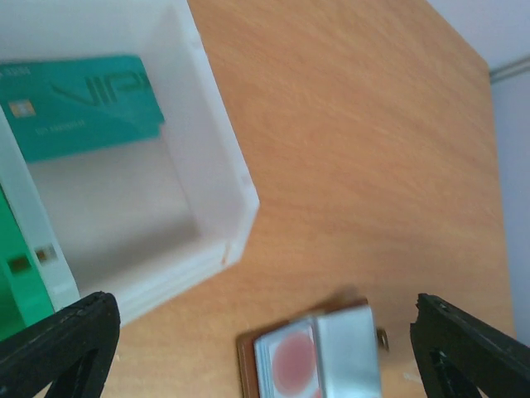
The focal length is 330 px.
- Which way should the brown card holder located at column 346, row 298 be pushed to move it toward the middle of the photo, right or left?
- Left
- If the green tray located at column 25, row 298 were pushed directly toward the centre of the photo, which way would it move in the image, left or right?
- Right
